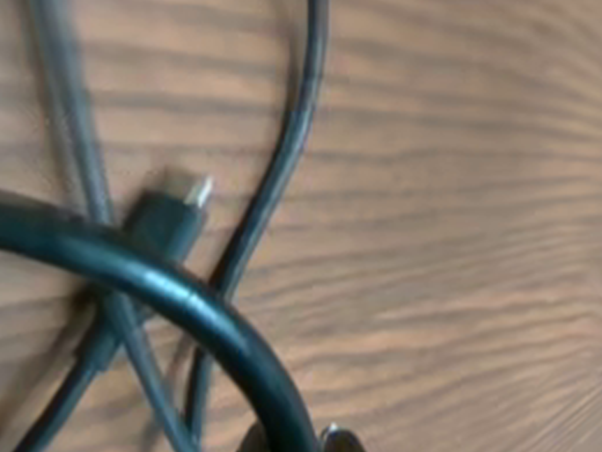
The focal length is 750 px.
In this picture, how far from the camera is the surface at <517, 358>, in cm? 32.9 centimeters.
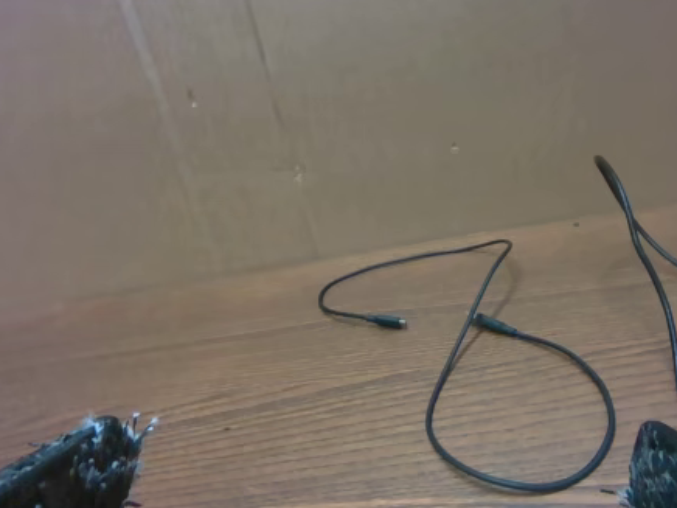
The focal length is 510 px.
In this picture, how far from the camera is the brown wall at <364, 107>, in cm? 57.9 centimeters.
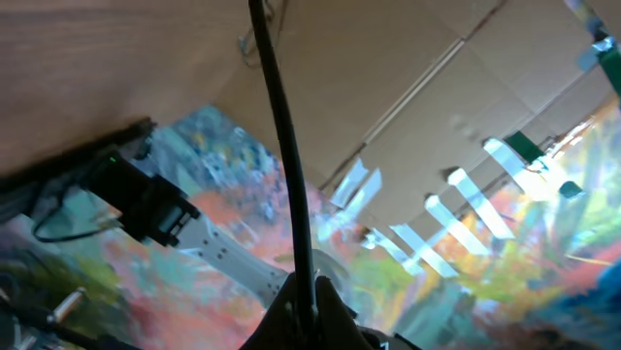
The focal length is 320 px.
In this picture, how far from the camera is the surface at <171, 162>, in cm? 108.1 centimeters.
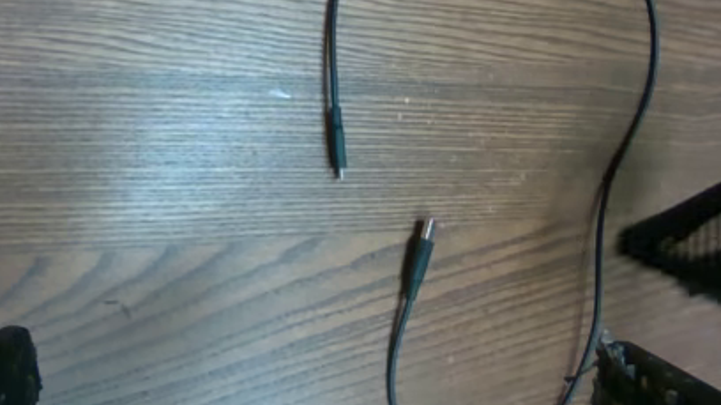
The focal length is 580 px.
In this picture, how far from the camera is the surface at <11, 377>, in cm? 8.6 centimeters.
